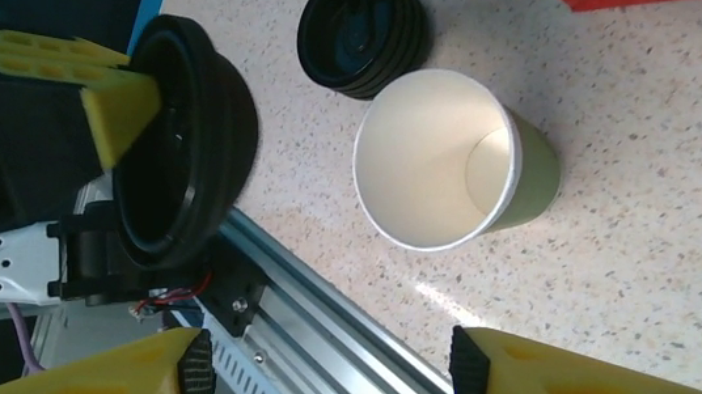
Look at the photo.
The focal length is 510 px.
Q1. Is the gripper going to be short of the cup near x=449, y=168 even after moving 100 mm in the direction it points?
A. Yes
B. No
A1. A

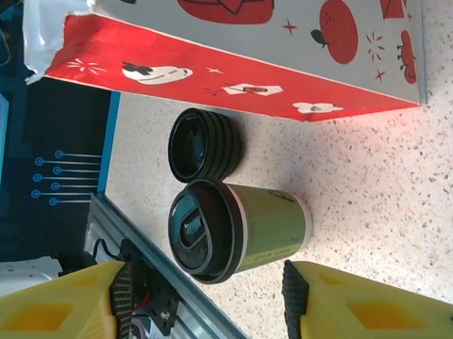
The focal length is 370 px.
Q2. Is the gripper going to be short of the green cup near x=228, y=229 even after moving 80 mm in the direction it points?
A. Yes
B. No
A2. A

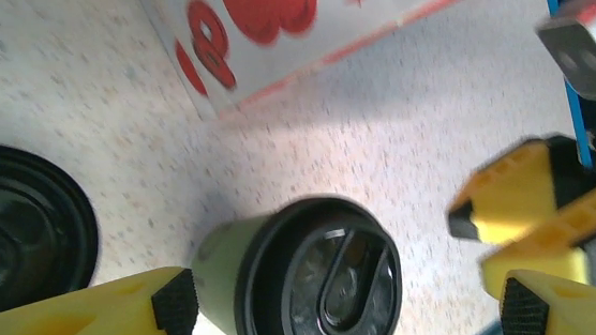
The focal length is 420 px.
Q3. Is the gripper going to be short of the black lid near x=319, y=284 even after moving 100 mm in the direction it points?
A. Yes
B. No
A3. B

